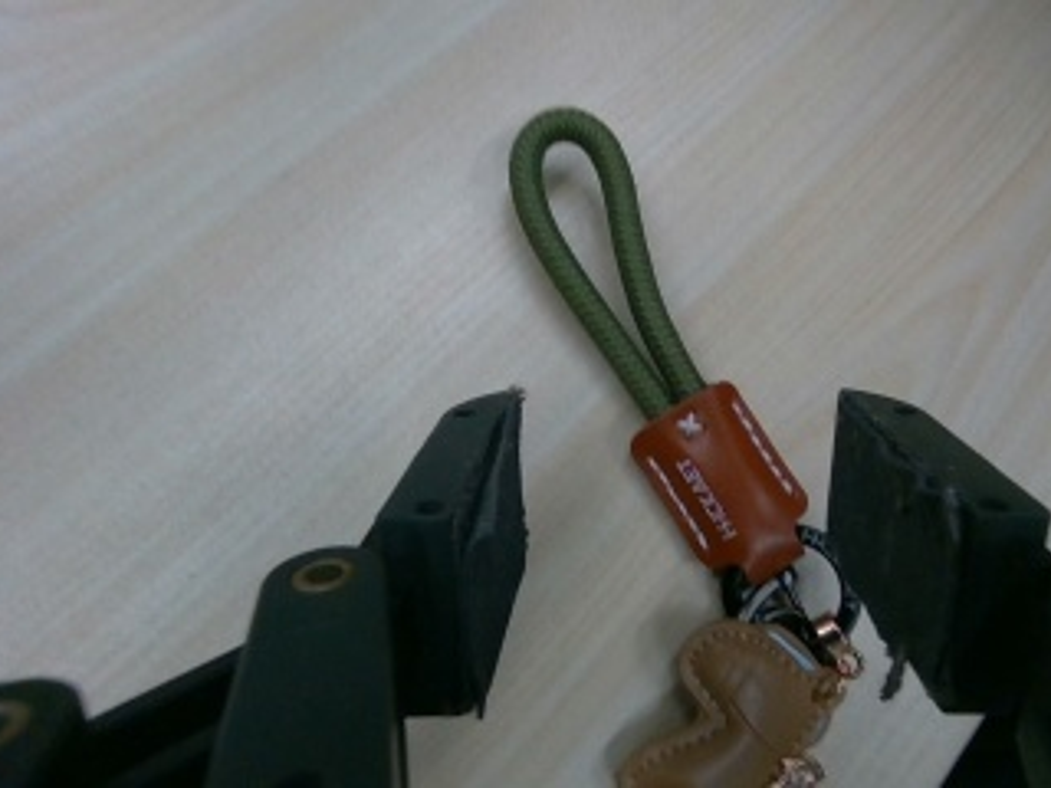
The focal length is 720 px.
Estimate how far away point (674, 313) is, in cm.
15.8
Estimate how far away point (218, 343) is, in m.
0.14
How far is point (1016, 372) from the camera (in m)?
0.17
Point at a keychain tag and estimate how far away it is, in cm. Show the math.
Position in the image: (714, 467)
Endpoints: (672, 407), (781, 571)
Apparent size = √((781 - 672)² + (571 - 407)²) = 197 px
True size ≈ 3.9 cm
Depth = focal length × true size / apparent size = 720 × 3.9 / 197 = 14.3 cm
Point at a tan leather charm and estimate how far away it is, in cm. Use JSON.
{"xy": [766, 694], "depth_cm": 13.5}
